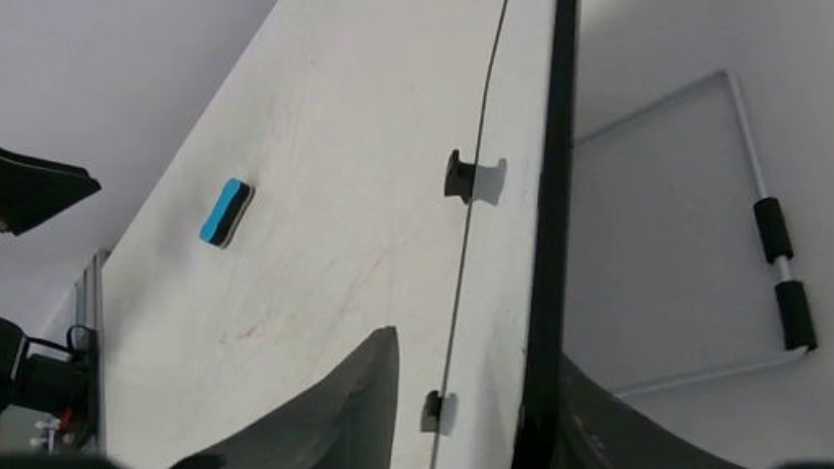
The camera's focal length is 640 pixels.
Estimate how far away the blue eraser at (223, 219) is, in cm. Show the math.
True size ≈ 6.8 cm
Endpoints: (211, 243), (242, 183)
Size in pixels = √((242 − 211)² + (243 − 183)²) = 68 px
Depth = focal length × true size / size in pixels = 640 × 6.8 / 68 = 64.0 cm
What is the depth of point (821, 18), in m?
0.286
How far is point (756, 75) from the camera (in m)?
0.298
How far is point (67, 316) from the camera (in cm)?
96.3
